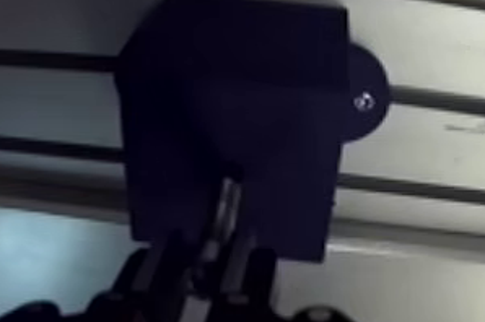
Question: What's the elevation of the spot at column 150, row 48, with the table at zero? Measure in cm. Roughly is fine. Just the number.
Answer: 5

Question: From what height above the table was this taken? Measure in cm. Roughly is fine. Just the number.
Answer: 24

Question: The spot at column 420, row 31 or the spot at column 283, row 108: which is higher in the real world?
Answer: spot at column 283, row 108

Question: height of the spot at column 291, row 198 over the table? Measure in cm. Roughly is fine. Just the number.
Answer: 7

